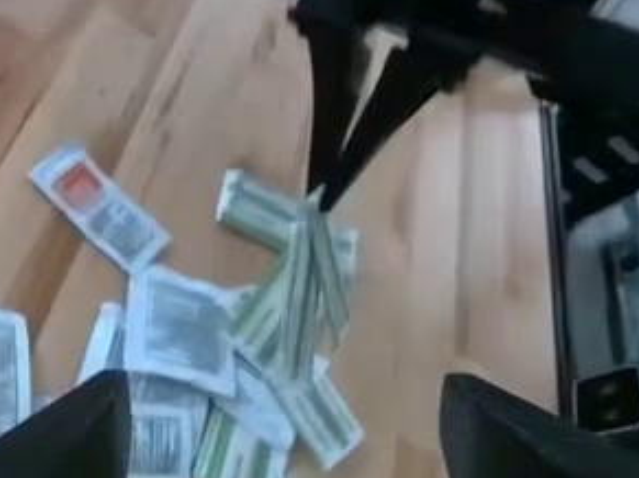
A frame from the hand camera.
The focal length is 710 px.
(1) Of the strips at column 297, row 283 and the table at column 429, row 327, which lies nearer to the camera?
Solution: The strips is nearer the lens.
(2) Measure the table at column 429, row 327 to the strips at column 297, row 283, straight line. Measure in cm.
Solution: I'd say 9.7 centimeters.
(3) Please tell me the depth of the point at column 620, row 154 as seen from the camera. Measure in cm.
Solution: The depth is 82.8 centimeters.
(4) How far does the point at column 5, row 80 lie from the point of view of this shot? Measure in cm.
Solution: Its depth is about 30.9 centimeters.
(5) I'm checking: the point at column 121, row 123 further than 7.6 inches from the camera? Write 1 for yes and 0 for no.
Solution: 1
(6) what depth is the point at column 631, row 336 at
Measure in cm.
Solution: Roughly 249.5 centimeters.
